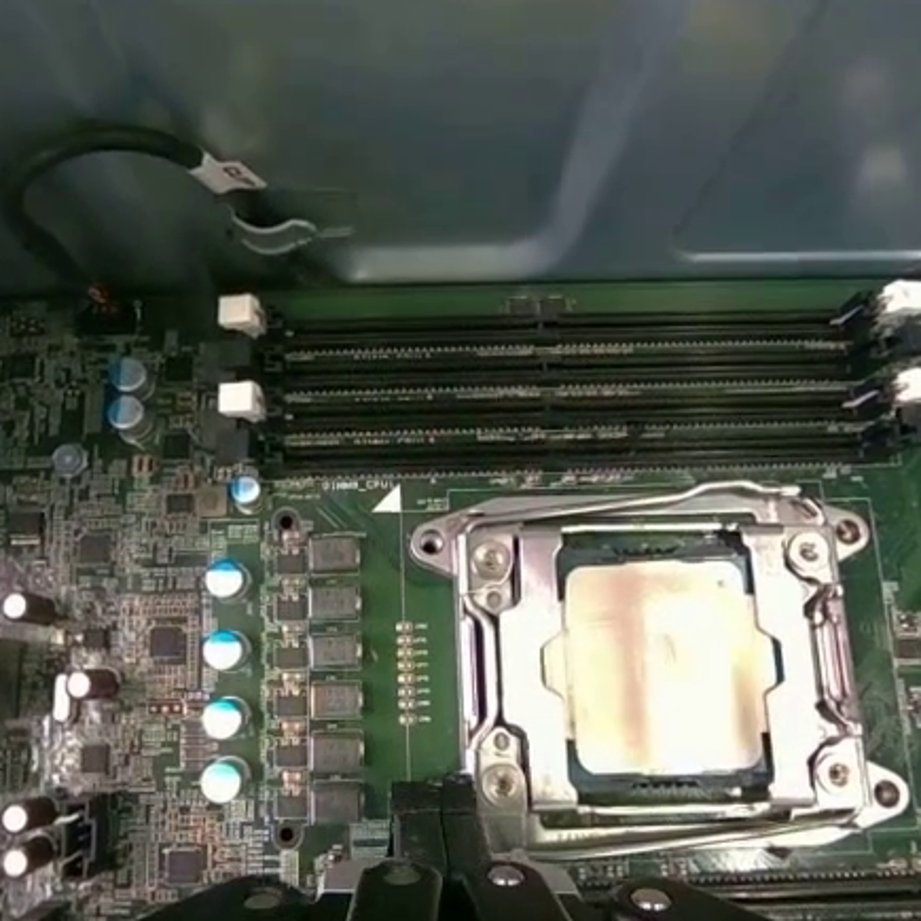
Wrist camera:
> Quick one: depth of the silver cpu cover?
17.2 centimetres
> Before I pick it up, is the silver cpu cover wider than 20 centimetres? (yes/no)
No
